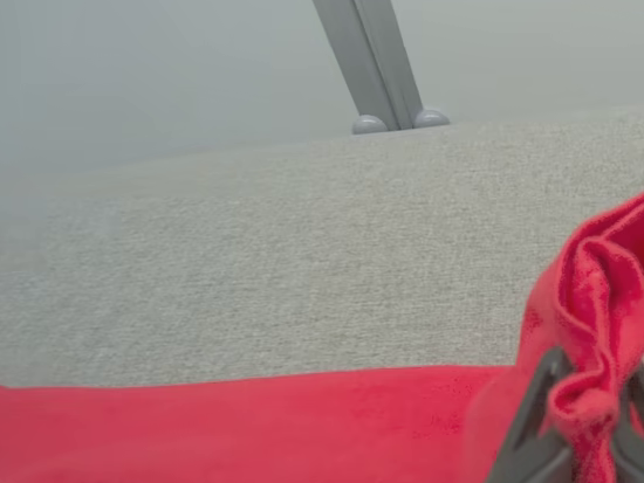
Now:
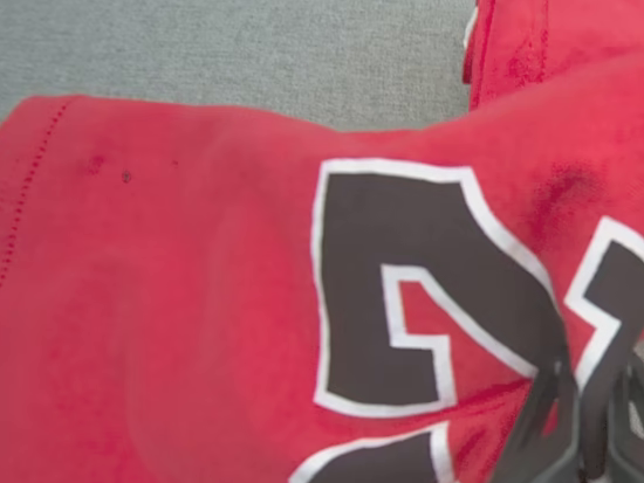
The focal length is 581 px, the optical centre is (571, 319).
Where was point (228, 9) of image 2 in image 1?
[531, 173]
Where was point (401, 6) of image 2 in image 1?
out of view
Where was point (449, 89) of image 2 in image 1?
out of view
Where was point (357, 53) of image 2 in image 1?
[637, 187]
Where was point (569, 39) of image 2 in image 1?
out of view
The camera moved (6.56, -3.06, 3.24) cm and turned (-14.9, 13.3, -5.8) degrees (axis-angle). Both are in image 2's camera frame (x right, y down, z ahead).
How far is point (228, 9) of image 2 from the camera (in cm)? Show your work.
Same point in image 1: (531, 173)
Lens distortion: too large to triangulate
Estimated depth ~ 23.7 cm
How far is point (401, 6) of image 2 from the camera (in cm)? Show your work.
Same point in image 1: out of view, so can't triangulate
Estimated depth ~ 25.6 cm
